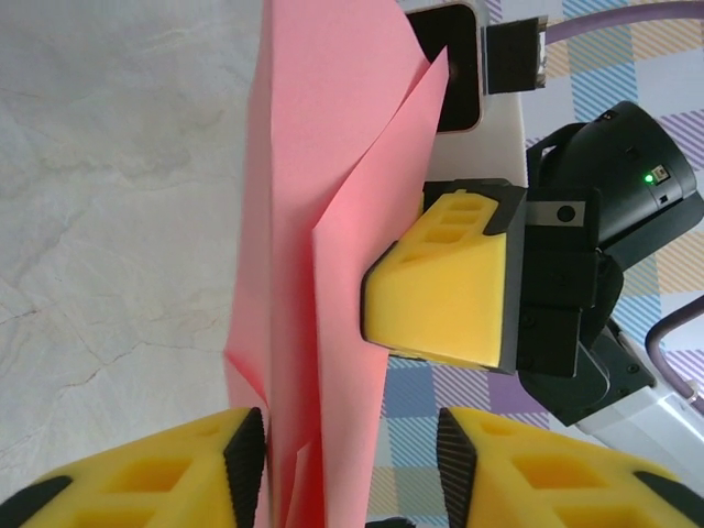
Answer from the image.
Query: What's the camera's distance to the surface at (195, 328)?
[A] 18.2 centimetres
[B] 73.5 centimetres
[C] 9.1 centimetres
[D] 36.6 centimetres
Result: D
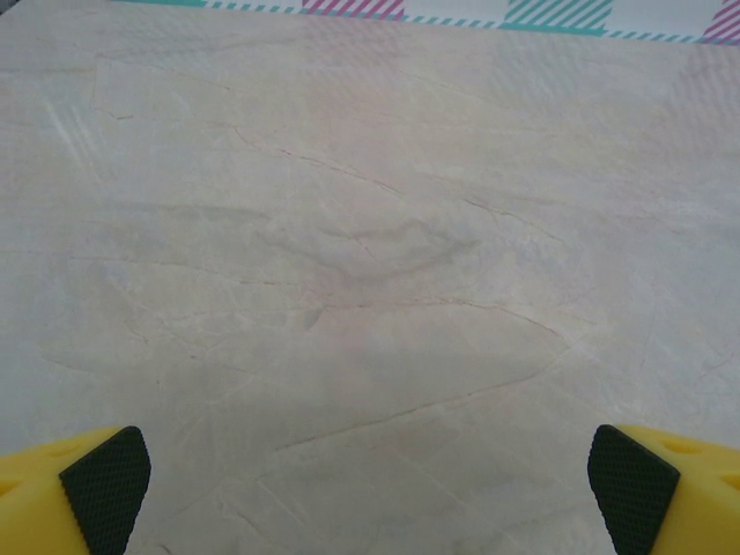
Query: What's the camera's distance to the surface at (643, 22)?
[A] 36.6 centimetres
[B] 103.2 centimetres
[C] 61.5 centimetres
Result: A
